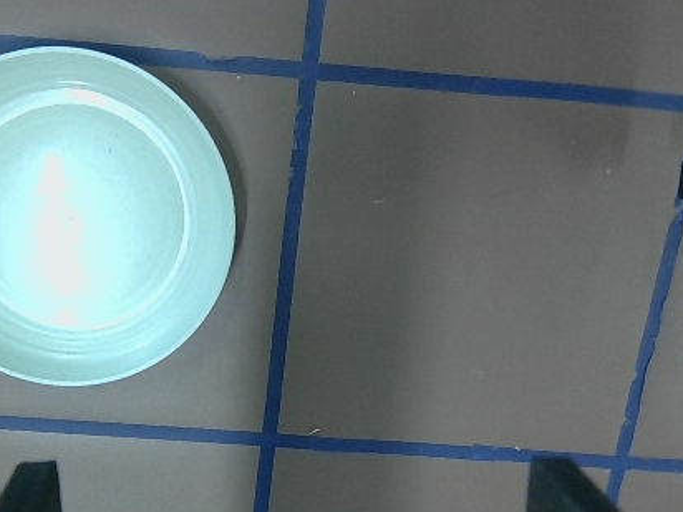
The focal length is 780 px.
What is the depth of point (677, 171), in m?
0.472
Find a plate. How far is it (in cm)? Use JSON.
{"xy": [62, 216], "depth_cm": 46.4}
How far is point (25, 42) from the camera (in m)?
0.445
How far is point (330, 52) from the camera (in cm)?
45.0
